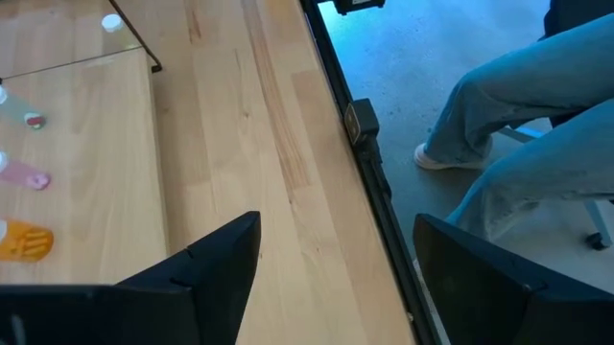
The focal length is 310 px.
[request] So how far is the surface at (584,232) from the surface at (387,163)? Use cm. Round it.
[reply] 76
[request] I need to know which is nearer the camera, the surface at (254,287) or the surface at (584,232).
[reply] surface at (254,287)
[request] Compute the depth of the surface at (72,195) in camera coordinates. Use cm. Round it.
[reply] 36
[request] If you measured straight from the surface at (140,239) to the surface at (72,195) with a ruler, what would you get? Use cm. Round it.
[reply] 11
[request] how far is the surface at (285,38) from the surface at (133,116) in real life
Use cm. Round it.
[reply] 26
